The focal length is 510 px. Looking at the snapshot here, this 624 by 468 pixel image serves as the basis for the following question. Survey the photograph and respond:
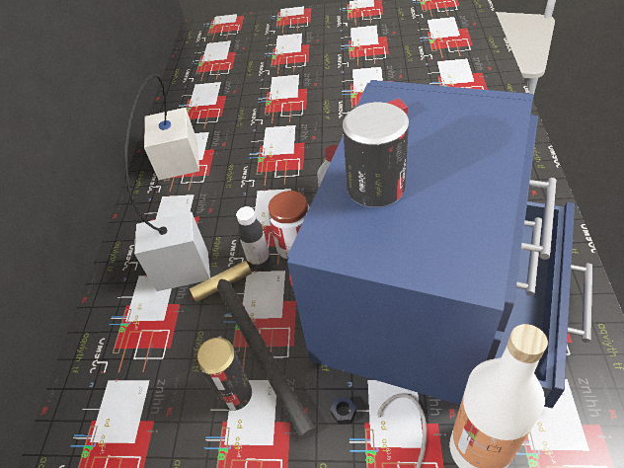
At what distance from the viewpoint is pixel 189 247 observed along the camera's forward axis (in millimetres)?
844

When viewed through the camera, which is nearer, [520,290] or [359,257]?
[359,257]

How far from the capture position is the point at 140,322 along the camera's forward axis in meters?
0.88

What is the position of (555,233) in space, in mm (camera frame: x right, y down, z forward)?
(389, -1, 846)

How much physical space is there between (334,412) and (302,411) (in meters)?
0.04

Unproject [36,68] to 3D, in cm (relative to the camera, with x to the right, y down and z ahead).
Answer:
(-45.7, -27.4, 82.3)

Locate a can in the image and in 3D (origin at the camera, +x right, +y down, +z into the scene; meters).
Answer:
[375,153], at (0.071, -0.090, 0.575)

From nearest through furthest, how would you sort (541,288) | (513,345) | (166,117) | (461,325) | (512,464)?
(513,345)
(461,325)
(512,464)
(541,288)
(166,117)

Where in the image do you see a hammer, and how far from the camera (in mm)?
[256,343], 801 mm

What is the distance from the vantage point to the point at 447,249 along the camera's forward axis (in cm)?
59.5

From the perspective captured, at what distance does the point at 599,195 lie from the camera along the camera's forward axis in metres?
2.08

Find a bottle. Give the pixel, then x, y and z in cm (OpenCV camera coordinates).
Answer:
(500, 405), at (18.7, 17.1, 52.3)

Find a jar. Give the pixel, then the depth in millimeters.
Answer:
(286, 218), 845 millimeters

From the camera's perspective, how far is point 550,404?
0.70 metres

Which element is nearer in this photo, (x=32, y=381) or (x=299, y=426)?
(x=299, y=426)

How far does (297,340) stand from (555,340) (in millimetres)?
371

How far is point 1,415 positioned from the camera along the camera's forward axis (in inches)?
27.75

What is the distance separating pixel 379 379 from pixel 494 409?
0.25 m

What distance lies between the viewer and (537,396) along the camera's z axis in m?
0.53

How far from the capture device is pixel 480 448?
23.54 inches

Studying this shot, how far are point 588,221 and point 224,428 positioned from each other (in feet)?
5.76
